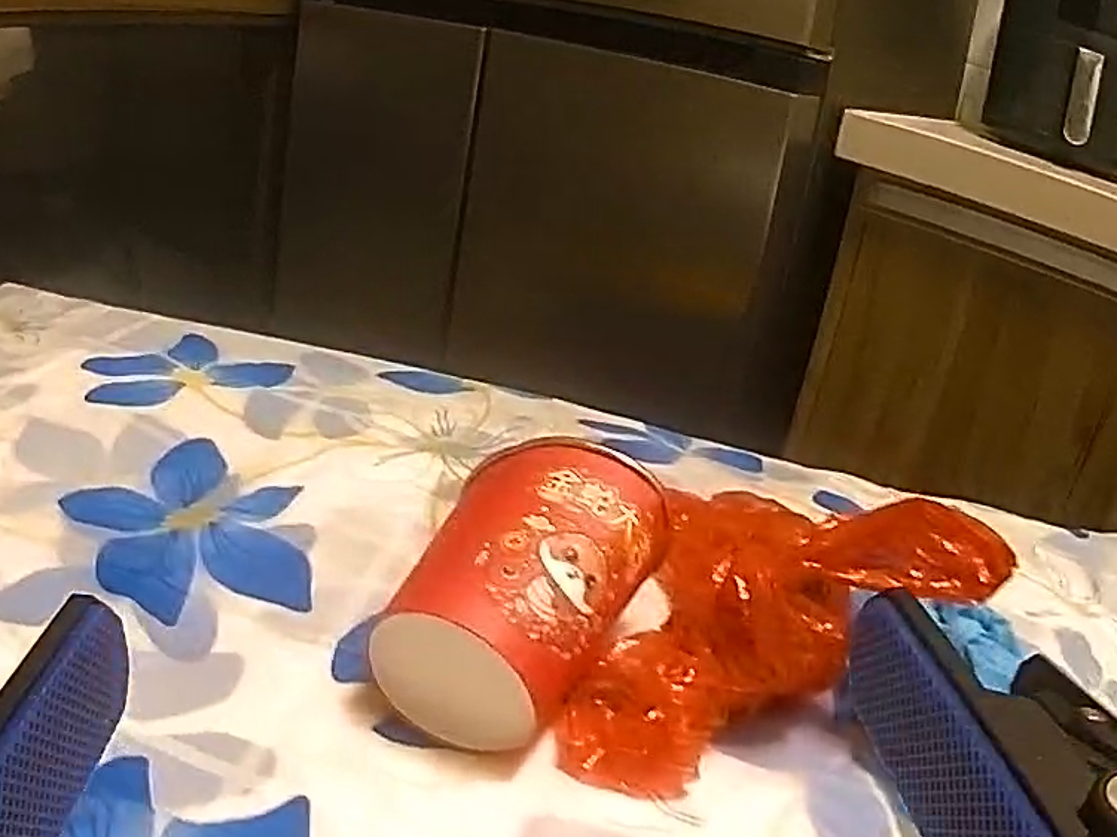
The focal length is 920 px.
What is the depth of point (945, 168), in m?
0.78
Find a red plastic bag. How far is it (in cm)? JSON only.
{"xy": [753, 579], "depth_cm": 24.9}
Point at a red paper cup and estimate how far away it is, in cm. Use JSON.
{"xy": [530, 571], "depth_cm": 23.8}
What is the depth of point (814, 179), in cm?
83.2
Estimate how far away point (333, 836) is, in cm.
20.5
